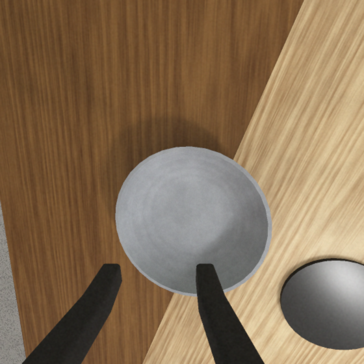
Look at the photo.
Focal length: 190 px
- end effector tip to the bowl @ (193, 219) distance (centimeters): 10.3
